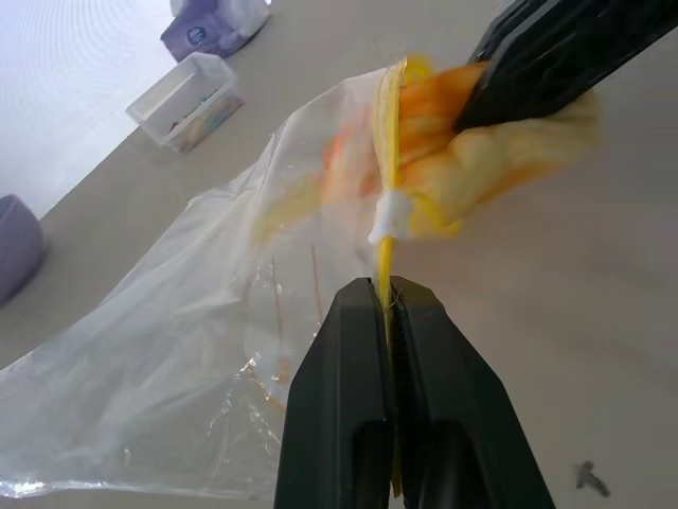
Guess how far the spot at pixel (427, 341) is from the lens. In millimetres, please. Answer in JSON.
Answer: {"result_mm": 70}
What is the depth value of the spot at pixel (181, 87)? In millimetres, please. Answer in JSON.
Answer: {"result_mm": 506}
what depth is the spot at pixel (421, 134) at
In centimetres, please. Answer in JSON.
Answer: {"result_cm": 13.4}
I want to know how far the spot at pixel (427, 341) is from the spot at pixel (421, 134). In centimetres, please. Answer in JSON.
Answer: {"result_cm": 8.4}
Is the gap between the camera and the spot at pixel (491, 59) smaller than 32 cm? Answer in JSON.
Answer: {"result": true}
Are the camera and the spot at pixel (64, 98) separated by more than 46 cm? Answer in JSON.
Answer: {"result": true}
